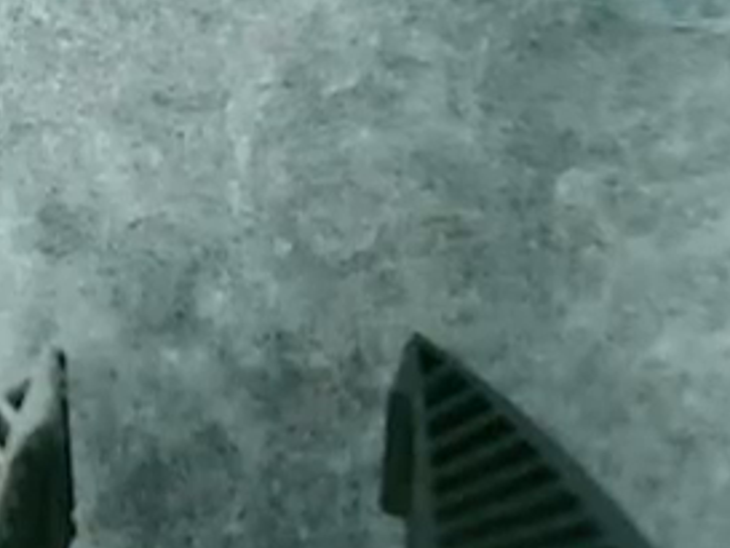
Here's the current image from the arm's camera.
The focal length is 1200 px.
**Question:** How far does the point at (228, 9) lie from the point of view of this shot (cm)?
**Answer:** Approximately 16.3 cm.

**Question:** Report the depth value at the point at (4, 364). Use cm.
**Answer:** 15.0 cm, roughly.

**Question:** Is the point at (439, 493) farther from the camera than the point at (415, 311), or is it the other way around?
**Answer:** The point at (415, 311) is further away.

